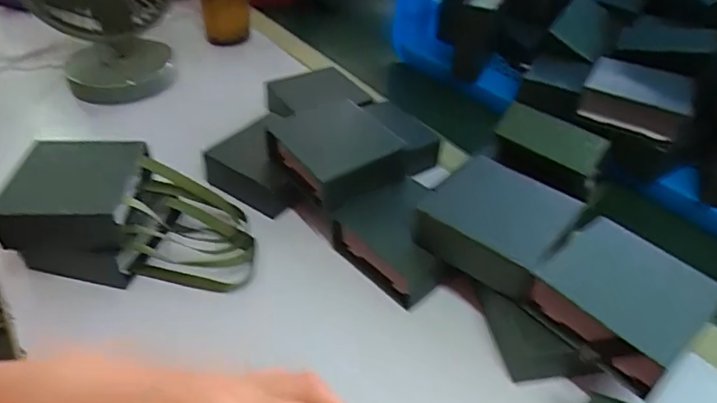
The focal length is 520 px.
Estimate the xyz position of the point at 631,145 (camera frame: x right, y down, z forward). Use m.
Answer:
(0.268, -0.054, 0.513)

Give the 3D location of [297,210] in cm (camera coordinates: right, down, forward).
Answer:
(-5.4, 0.8, 45.8)

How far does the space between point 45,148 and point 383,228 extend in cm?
28.1

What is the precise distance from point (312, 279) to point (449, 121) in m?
0.37

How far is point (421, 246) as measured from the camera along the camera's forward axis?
0.41 meters

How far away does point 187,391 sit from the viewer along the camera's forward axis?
24.9 cm

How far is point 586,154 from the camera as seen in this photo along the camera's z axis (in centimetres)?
45.1

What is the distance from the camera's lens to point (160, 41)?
0.62m

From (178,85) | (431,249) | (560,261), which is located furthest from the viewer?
(178,85)

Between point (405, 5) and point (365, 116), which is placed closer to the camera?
point (365, 116)

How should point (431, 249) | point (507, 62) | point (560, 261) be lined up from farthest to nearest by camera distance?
point (507, 62)
point (431, 249)
point (560, 261)

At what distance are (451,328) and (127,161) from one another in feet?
0.92

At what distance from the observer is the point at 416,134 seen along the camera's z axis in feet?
1.72

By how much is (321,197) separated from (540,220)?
0.17 metres

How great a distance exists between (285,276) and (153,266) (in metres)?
0.11

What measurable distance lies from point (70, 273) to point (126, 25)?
0.31 metres

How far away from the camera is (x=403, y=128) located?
20.33 inches

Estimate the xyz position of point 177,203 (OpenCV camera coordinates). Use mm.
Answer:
(-148, 2, 426)

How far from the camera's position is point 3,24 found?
2.293 feet

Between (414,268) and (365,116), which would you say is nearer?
(414,268)

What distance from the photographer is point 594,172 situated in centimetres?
50.6

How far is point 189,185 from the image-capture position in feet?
1.40

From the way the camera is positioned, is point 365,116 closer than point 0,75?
Yes
